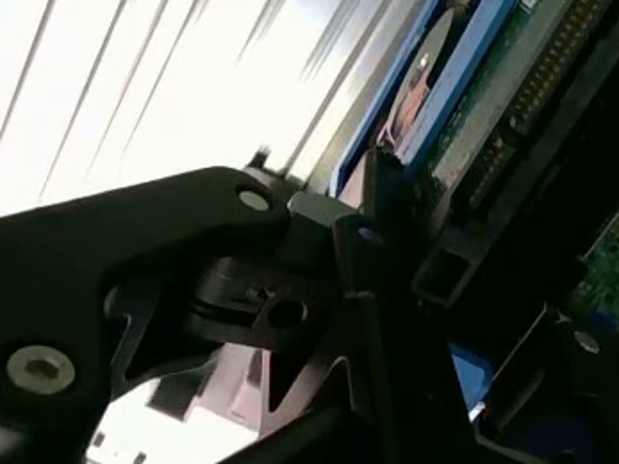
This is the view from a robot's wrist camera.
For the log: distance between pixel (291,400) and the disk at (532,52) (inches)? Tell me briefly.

Close to 2.6 inches.

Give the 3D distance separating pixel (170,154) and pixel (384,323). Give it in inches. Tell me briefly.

That's roughly 17.0 inches.

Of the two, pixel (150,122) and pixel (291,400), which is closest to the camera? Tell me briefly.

Should be pixel (291,400).

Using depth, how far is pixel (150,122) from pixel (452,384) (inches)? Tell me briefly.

Estimated: 17.3 inches.

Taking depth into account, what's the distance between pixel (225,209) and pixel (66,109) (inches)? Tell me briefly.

Roughly 17.0 inches in a straight line.

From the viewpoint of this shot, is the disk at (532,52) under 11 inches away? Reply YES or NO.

YES

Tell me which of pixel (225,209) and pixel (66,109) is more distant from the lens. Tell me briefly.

Pixel (66,109) is the farther one.

